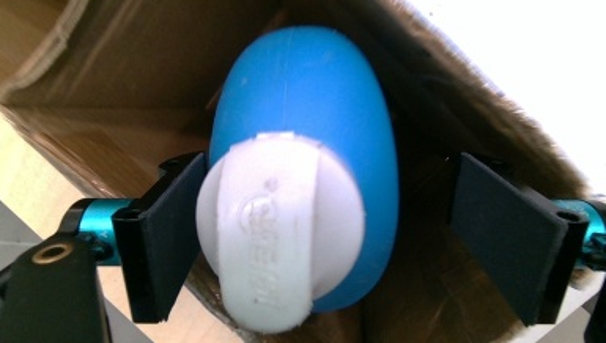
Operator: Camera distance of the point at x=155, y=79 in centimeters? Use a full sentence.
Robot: From the look of it, the point at x=155, y=79 is 16.1 centimeters from the camera.
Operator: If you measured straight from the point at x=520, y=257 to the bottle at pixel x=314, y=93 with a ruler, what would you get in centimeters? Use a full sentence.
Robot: Between the point at x=520, y=257 and the bottle at pixel x=314, y=93, the distance is 6.2 centimeters.
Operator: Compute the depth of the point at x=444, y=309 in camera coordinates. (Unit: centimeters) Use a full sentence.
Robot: The range from the camera to the point at x=444, y=309 is 13.0 centimeters.
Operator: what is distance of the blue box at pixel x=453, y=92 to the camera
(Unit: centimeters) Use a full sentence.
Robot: I don't see any blue box in this image.
